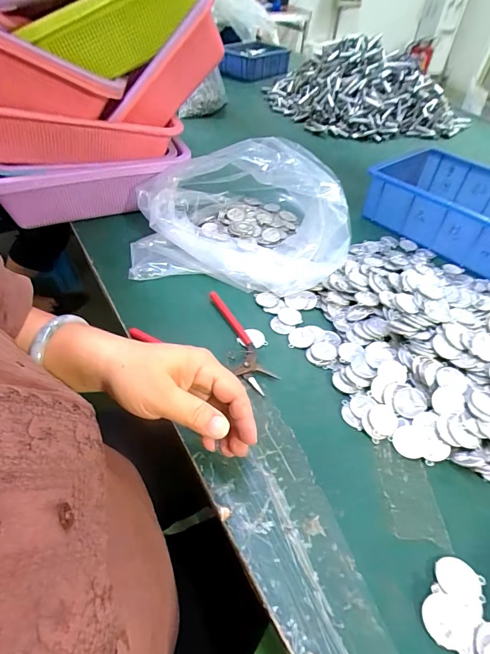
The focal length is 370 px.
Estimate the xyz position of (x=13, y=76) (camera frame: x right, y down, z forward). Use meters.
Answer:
(-0.259, -0.280, 0.412)

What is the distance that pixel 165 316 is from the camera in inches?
18.47

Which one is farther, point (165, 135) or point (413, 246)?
point (413, 246)

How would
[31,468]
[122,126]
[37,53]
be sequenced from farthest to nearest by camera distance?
[122,126]
[37,53]
[31,468]

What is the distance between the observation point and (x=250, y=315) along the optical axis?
1.502 ft

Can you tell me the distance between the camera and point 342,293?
0.46m

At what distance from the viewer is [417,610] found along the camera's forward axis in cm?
25.8

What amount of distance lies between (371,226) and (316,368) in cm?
35.9

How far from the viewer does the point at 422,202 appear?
562mm

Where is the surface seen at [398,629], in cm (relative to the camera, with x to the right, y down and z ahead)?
(10.5, 20.6, 25.1)

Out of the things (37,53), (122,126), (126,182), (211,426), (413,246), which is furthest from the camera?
(413,246)

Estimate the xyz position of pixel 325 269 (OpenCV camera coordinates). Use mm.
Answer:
(103, -74, 474)

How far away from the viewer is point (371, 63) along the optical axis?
1.02m

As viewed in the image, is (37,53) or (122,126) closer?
(37,53)

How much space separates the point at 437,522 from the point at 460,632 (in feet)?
0.24

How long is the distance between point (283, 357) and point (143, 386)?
0.20 metres

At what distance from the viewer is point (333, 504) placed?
306 millimetres

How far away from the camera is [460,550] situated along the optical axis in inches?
11.28

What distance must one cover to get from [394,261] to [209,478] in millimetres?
388

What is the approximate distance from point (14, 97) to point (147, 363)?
39.1 cm

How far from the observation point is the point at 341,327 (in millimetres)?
443

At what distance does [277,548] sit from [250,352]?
192mm

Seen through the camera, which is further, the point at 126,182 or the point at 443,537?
the point at 126,182
